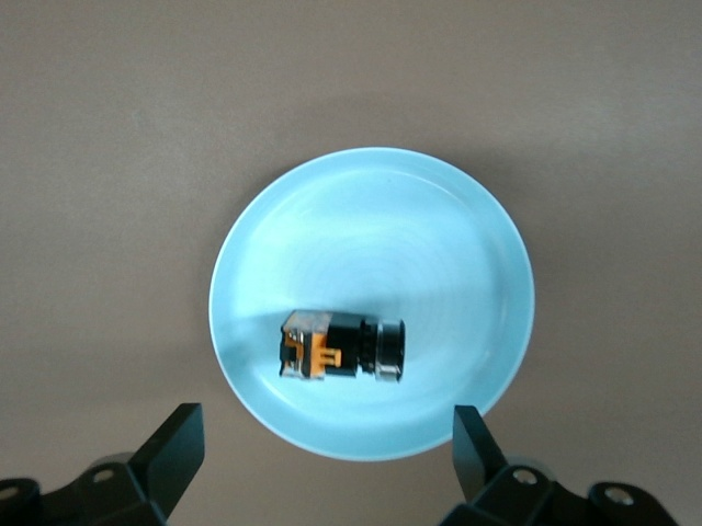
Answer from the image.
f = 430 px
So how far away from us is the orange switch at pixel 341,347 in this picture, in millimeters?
225 mm
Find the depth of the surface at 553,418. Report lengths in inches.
11.2 in
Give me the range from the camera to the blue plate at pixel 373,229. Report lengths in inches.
9.8 in
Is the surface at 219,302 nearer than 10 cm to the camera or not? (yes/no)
no
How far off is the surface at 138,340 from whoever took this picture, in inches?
10.1 in
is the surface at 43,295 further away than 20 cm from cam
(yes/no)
yes
